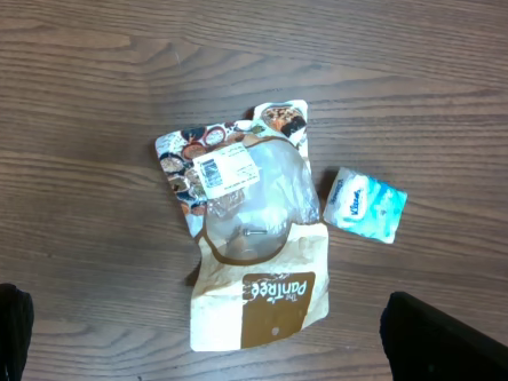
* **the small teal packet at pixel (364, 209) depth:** 33.2cm.
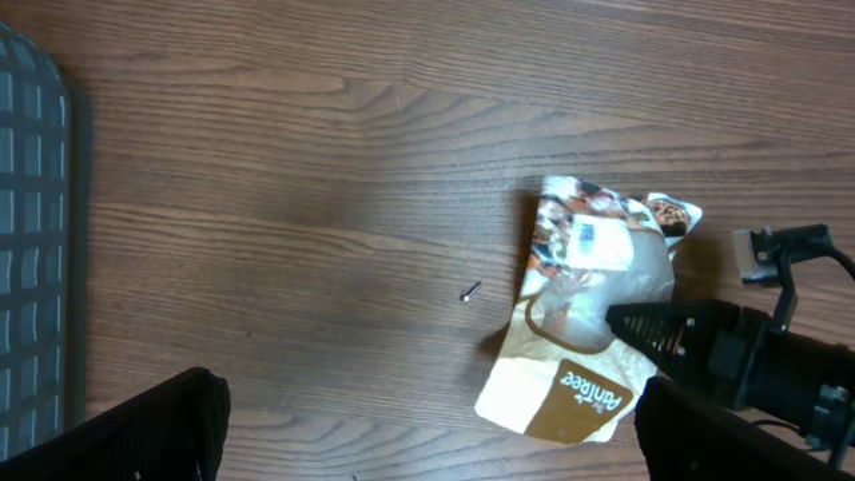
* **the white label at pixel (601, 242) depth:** 32.2cm.
